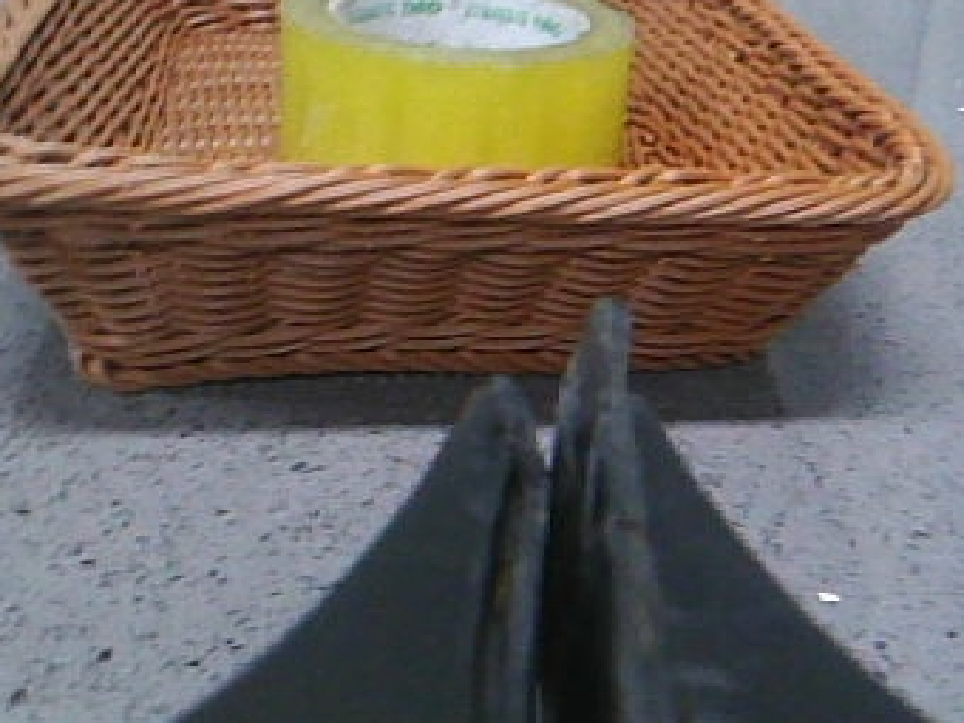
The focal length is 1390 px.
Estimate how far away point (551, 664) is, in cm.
9.8
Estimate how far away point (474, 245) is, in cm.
30.1
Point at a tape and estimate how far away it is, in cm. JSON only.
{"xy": [438, 66], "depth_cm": 38.3}
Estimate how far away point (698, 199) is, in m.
0.301
